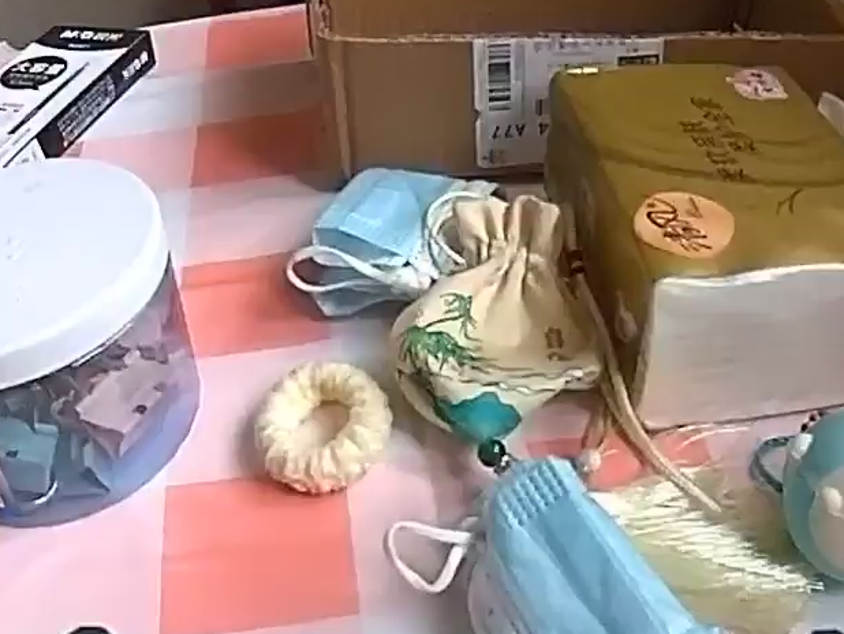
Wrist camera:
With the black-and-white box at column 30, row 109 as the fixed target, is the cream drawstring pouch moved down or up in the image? up
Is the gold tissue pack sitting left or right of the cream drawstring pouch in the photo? right
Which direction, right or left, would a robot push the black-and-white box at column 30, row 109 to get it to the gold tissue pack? right
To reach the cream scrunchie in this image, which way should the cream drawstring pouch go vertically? down
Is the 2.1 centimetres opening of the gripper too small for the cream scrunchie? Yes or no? yes
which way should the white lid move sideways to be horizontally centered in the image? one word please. right
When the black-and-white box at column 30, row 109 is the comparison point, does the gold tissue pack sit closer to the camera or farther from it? closer
